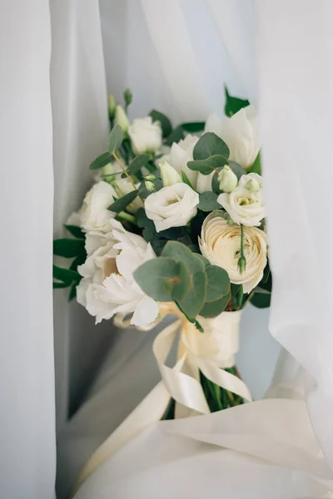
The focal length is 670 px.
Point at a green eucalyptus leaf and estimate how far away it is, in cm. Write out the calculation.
Position in the image: (195, 277)
Opposite edges: (178, 242), (198, 312)
Size in the image = sqrt((198 - 178)^2 + (312 - 242)^2) = 73 px
Real size: about 6.6 cm
Depth = focal length * real size / size in the image = 670 * 6.6 / 73 = 60.6 cm
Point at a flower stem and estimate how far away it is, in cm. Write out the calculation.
Position in the image: (126, 172)
Opposite edges: (113, 152), (142, 200)
Size in the image = sqrt((142 - 113)^2 + (200 - 152)^2) = 56 px
Real size: about 6.0 cm
Depth = focal length * real size / size in the image = 670 * 6.0 / 56 = 71.8 cm
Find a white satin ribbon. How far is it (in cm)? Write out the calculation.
Position in the image: (179, 376)
Opposite edges: (72, 494), (239, 311)
Size in the image = sqrt((239 - 72)^2 + (494 - 311)^2) = 248 px
Real size: about 28.6 cm
Depth = focal length * real size / size in the image = 670 * 28.6 / 248 = 77.3 cm
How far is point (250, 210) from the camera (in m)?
0.640
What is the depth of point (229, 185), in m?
0.646
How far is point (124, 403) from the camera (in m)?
0.867
